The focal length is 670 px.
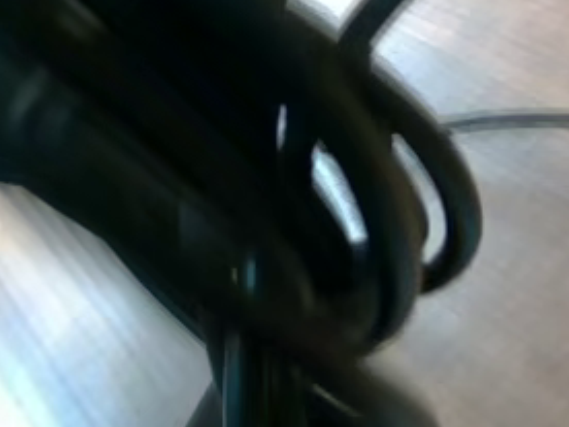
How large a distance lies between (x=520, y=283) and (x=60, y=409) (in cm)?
14.5

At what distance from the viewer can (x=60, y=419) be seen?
0.214 meters

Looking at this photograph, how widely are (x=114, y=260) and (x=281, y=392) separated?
0.520 ft

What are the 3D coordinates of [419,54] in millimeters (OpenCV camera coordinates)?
(46, -54, 224)

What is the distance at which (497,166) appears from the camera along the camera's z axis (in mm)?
201

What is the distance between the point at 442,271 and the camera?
195 millimetres

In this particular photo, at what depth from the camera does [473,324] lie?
0.186 m

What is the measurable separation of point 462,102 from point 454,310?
0.221ft

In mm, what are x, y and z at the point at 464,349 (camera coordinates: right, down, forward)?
(48, 36, 184)

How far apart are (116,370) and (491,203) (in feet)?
0.414

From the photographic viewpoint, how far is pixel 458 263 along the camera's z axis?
19.4cm

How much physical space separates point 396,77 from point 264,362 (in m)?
0.158

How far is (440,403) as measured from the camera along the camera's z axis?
0.181 metres

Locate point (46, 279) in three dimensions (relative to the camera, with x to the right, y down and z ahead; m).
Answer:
(-0.084, 0.023, 0.237)

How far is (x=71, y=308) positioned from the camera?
229 mm

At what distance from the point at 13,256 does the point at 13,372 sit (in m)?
0.043

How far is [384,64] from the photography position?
0.227 meters

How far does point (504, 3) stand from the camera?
0.729 feet
